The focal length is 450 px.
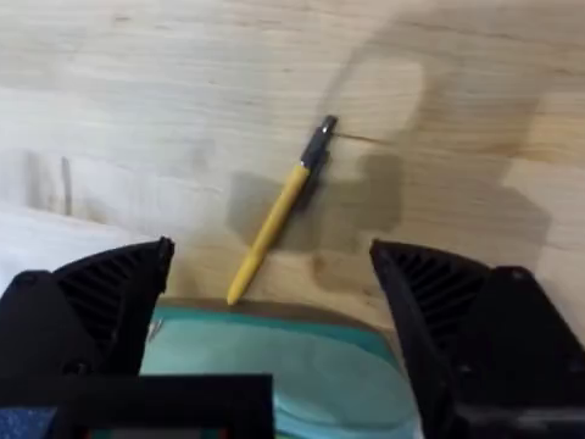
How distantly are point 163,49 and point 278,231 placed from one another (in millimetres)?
144

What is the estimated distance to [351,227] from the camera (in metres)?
0.289

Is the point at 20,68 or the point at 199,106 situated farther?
the point at 20,68

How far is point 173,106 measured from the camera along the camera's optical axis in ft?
0.985

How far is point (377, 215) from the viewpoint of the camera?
28.3 centimetres

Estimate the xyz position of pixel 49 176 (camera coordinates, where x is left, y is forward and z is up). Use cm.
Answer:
(19.1, 34.0, 3.4)

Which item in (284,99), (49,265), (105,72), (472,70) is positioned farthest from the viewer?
(49,265)

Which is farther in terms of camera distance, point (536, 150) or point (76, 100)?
point (76, 100)

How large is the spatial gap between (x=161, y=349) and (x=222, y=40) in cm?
20.8

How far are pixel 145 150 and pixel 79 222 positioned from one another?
3.41 inches

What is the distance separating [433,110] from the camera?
0.854 ft

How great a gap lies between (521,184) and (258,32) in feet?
0.585

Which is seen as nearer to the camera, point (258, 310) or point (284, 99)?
point (284, 99)

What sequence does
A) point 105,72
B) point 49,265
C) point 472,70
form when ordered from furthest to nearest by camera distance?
point 49,265 > point 105,72 > point 472,70

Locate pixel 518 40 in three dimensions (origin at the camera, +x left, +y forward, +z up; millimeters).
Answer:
(-119, 242, 95)

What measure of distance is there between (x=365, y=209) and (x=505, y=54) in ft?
0.374

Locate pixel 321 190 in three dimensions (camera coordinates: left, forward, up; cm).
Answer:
(-1.8, 28.8, 1.8)

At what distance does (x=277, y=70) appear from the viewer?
27.7 centimetres

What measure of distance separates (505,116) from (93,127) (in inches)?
10.74

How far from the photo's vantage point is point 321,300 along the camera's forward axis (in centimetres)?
30.7

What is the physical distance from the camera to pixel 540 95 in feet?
0.805

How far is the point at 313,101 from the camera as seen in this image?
276 millimetres

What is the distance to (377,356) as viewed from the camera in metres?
0.286
